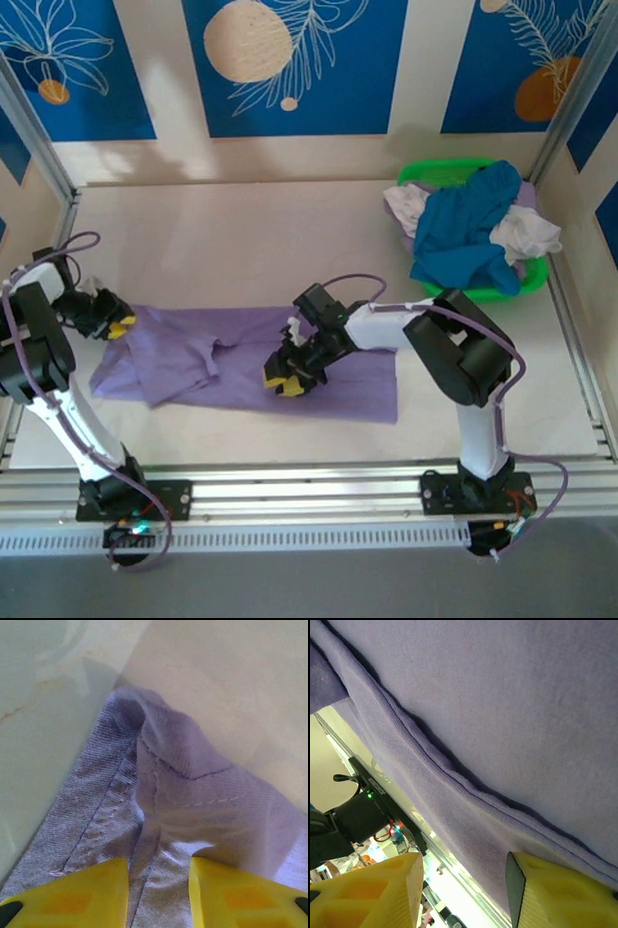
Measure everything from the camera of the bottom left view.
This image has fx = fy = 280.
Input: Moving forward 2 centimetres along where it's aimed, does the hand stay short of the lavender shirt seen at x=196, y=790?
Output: No.
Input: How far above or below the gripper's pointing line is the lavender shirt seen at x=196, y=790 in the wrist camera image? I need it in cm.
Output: Up: 2.7 centimetres.
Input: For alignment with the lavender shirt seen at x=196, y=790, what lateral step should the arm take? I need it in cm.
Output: Right: 1.2 centimetres.
